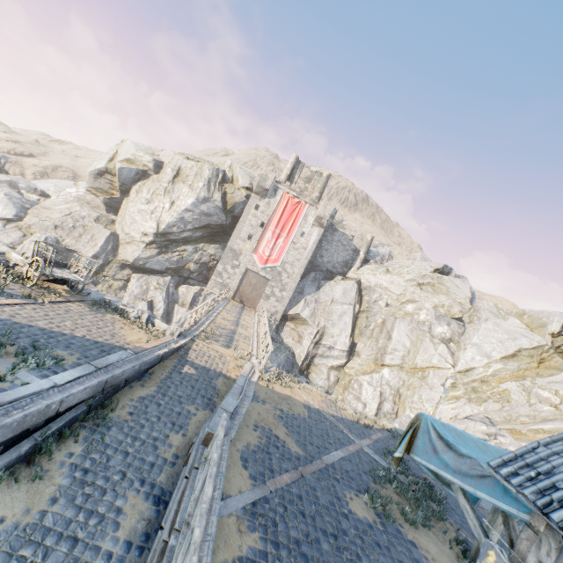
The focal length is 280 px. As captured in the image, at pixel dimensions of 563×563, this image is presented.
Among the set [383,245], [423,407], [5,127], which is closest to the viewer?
[423,407]

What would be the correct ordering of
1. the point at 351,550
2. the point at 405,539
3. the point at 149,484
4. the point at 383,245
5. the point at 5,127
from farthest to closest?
the point at 5,127
the point at 383,245
the point at 405,539
the point at 149,484
the point at 351,550

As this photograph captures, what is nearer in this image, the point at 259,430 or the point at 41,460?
the point at 41,460

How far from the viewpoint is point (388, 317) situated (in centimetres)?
3002

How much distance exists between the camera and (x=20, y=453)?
5871 mm

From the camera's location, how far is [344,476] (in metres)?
8.70

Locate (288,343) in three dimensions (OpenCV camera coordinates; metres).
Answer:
(0.84, 6.96, 31.59)

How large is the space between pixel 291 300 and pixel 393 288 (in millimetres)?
11878

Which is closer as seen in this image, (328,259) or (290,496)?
(290,496)

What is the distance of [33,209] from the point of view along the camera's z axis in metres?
30.1

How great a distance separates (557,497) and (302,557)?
4.39 m

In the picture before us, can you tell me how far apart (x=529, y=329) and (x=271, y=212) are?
26.2 meters

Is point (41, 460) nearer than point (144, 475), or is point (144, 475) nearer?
point (41, 460)

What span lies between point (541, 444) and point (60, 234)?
122 feet

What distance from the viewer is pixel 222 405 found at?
8133mm

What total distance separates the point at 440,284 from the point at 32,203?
46690mm

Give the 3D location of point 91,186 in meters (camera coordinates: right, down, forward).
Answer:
(-23.21, -11.63, 34.31)

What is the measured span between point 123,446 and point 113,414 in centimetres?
109

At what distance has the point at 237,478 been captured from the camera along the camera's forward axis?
653 cm

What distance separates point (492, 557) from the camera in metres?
4.33

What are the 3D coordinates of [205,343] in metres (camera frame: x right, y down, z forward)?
(-3.77, 3.07, 13.95)

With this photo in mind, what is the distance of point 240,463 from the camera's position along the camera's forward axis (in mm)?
7062

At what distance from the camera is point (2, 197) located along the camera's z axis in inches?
1108
